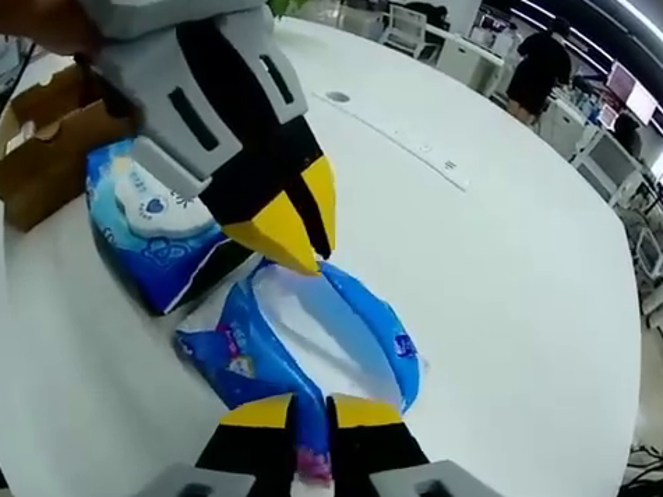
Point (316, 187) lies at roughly 128 mm from the camera.
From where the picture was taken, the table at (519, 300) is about 257 mm away.
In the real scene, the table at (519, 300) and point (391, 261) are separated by 150 mm, point to point.
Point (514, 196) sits 384 mm from the camera.
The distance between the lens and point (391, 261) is 250 mm.
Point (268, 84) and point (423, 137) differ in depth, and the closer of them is point (268, 84).
